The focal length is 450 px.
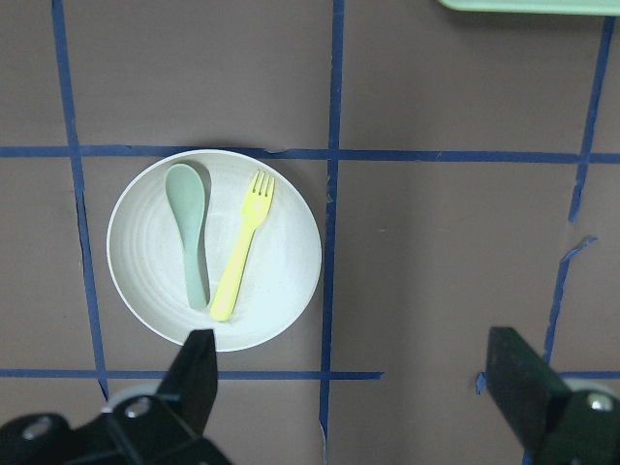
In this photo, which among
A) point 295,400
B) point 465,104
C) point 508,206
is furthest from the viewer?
point 295,400

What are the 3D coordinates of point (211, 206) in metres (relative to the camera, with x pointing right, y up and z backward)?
(-0.103, 0.024, -0.437)

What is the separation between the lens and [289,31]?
394 millimetres

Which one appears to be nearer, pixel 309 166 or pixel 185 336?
pixel 309 166

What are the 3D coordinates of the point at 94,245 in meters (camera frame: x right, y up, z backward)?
(-0.220, -0.014, -0.445)

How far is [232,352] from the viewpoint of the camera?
48.3 centimetres

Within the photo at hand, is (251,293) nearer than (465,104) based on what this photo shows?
No

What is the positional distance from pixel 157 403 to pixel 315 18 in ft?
1.203

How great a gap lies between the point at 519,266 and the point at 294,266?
0.229 m

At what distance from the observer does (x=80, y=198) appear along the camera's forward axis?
43.1 centimetres

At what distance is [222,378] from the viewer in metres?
0.490

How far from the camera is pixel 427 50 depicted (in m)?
0.401

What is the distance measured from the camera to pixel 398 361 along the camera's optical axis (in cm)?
48.8

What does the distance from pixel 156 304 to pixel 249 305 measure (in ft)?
0.312

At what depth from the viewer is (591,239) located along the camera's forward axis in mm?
454

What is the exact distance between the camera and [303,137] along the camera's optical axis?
0.420 meters

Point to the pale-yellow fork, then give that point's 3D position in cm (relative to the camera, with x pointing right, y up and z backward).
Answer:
(242,249), at (-7.3, -1.8, -44.0)

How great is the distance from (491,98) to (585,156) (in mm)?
110
